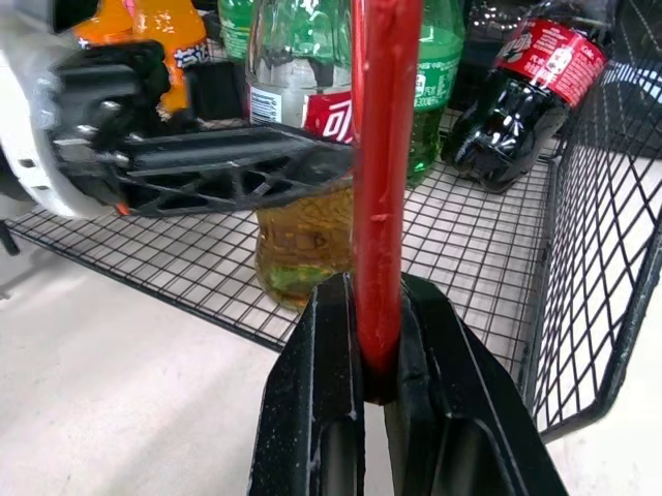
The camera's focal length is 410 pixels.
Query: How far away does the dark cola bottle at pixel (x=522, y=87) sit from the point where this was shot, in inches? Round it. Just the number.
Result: 10
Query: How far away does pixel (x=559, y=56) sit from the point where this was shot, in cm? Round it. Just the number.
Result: 24
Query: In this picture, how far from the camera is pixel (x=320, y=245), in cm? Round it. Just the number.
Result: 18
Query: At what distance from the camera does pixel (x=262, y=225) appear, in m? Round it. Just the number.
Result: 0.19
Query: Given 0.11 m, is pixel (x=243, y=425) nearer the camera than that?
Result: nope
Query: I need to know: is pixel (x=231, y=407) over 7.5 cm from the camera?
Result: yep
